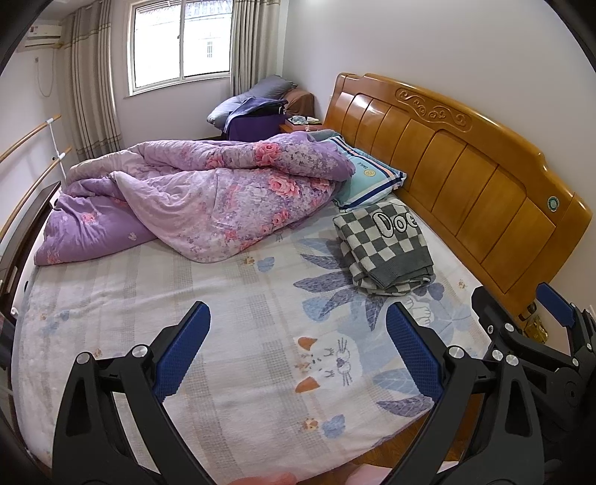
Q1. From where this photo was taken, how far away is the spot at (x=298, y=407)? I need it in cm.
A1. 44.6 centimetres

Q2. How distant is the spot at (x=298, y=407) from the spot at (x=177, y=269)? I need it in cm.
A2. 58.0 centimetres

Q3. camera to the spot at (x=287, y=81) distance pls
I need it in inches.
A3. 81.5 inches

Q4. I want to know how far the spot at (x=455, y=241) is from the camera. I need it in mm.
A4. 836 millimetres

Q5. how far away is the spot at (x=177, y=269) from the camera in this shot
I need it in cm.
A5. 71.1 centimetres

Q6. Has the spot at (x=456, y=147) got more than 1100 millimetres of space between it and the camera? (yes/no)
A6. no

